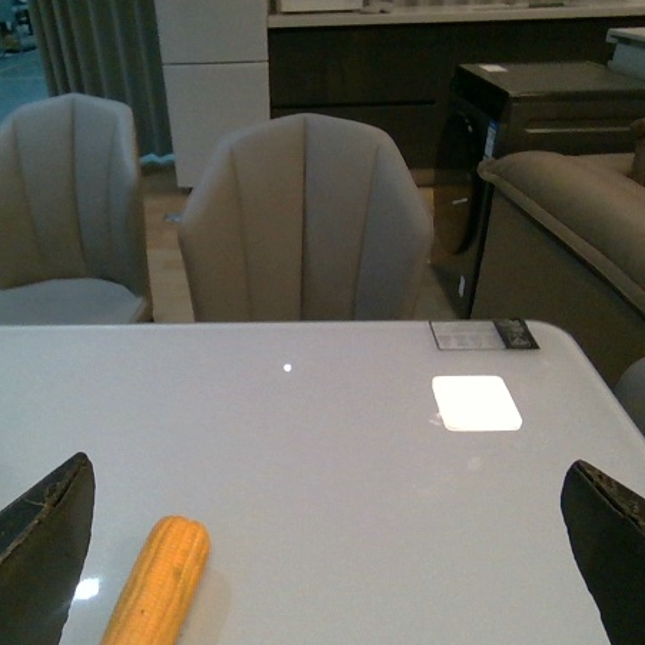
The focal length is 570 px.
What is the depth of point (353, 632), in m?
0.437
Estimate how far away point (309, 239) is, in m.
1.036
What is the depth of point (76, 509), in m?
0.092
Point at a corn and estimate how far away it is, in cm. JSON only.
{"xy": [152, 597], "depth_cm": 40.0}
